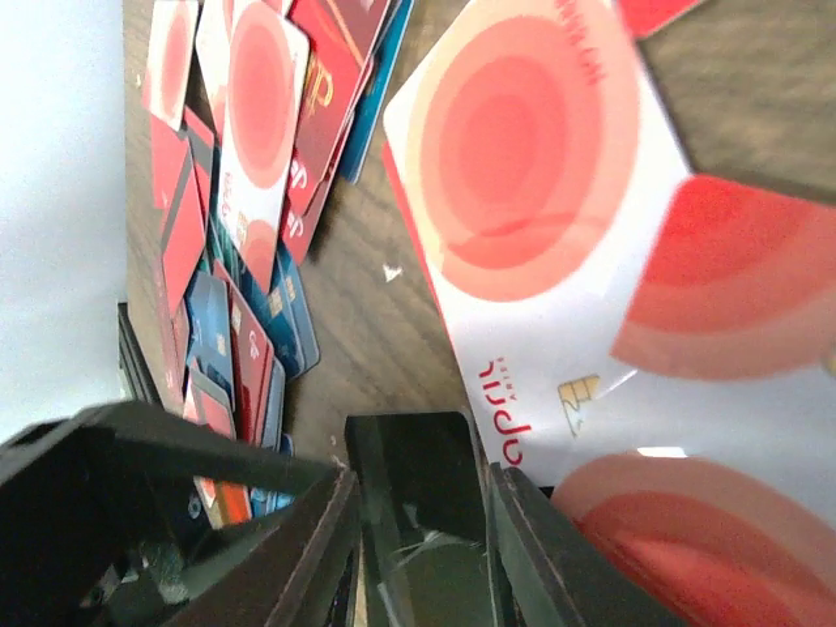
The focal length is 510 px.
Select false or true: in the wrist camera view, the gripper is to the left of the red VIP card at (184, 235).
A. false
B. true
A. false
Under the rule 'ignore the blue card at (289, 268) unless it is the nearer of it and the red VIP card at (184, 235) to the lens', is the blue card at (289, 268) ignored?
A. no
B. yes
A. no
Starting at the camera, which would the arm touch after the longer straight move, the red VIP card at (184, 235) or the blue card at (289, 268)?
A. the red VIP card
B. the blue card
A. the red VIP card
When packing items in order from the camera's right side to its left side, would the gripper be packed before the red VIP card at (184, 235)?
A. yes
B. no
A. yes
